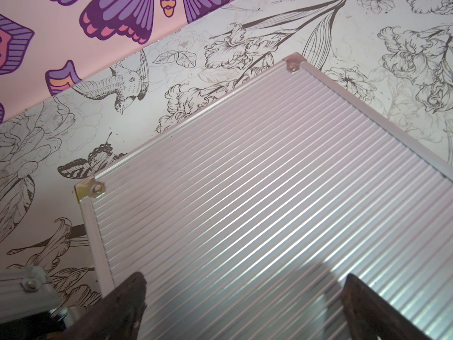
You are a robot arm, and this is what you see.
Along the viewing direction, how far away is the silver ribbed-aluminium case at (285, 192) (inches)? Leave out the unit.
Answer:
4.9
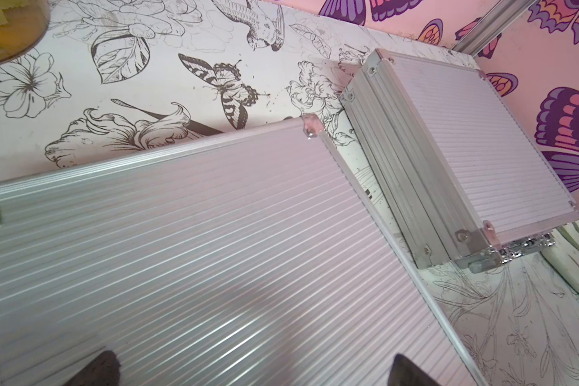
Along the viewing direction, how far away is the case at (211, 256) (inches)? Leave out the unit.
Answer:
5.1
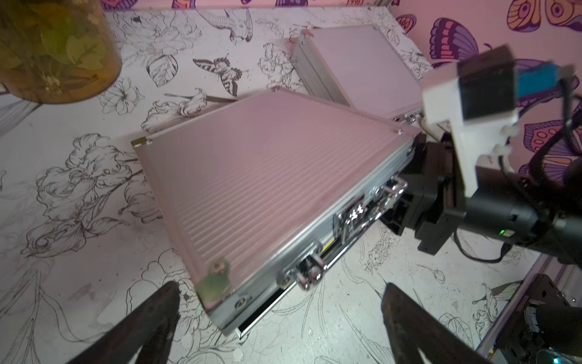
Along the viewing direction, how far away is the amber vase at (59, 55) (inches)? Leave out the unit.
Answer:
9.4
